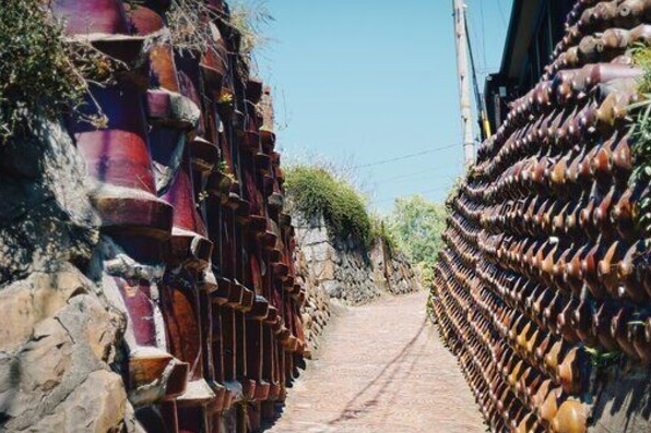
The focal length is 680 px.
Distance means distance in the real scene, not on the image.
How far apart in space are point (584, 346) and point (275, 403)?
4464 millimetres

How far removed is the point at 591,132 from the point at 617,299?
1007mm

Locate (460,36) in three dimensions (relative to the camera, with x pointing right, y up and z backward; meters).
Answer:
(3.09, 4.12, -15.74)

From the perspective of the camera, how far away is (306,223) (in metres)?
16.8

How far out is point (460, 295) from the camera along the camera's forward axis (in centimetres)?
947

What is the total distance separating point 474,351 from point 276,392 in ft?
7.53

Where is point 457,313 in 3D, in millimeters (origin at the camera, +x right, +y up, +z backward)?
(1888, -1394, -9696)

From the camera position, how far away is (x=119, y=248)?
10.7ft

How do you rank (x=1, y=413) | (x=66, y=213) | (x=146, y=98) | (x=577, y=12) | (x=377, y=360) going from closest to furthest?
(x=1, y=413)
(x=66, y=213)
(x=146, y=98)
(x=577, y=12)
(x=377, y=360)

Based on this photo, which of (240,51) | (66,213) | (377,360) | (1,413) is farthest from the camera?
(377,360)

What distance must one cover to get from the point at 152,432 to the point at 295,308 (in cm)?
618

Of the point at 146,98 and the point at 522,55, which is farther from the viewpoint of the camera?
the point at 522,55

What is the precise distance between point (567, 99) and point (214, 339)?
2.81 metres

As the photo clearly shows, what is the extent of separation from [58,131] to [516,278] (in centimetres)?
361

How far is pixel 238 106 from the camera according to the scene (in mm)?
6731

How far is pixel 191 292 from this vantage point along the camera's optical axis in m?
3.76

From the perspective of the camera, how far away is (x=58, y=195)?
9.91 ft

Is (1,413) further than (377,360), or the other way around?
(377,360)

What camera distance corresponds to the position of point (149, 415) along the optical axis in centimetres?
319

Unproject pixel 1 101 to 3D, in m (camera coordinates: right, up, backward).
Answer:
(-1.25, 0.44, -2.71)

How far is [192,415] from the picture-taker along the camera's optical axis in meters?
3.72

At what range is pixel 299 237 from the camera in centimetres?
1669

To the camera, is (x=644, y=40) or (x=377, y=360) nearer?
(x=644, y=40)
